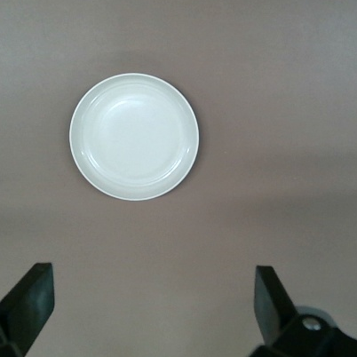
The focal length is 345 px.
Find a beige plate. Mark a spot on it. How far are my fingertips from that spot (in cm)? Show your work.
Where the fingertips would meet: pixel (156, 272), depth ≈ 16.4 cm
Beige plate: pixel (134, 137), depth ≈ 55.0 cm
Forward = object depth - fingertip depth = 55.0 - 16.4 = 38.6 cm
Right of the fingertips ≈ -6.2 cm
Down from the fingertips ≈ -7.7 cm
Total distance = √(forward² + right² + down²) = √(38.6² + (-6.2)² + (-7.7)²) = 39.8 cm
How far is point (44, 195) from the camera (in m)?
0.57
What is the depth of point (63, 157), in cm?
56.0
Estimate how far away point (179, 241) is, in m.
0.59
